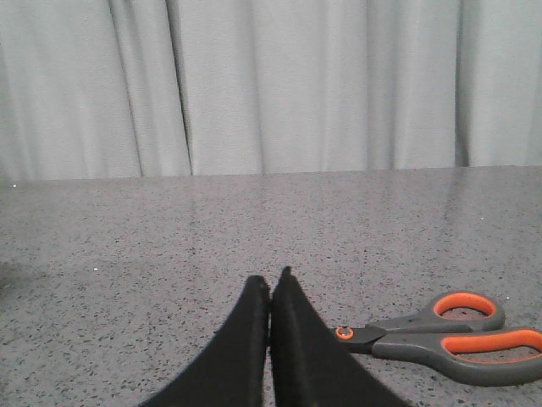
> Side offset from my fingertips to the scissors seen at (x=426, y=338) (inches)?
3.7 in to the right
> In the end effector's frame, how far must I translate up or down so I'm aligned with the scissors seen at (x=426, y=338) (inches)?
3.9 in down
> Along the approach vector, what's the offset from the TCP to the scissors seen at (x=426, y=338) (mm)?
103 mm
